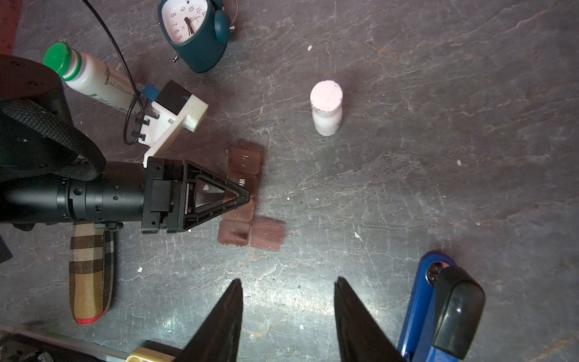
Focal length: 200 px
[request] Would an arrow drawn from the gripper pointing toward the round white lid at (326, 94) aim to the right or left?
[reply] right
[request] Going to the green cap at (59, 53) and then back again, does the gripper move rightward first, in the camera's view?
[reply] no
[request] Would a rightward swipe starting at the green cap at (59, 53), as seen by the camera, head toward the round white lid at (326, 94)?
[reply] yes
[request] If the round dial at (184, 14) were pushed sideways until it fit snugly against the small white bottle at (85, 73), which way would it travel in the photo, right or left?
[reply] left
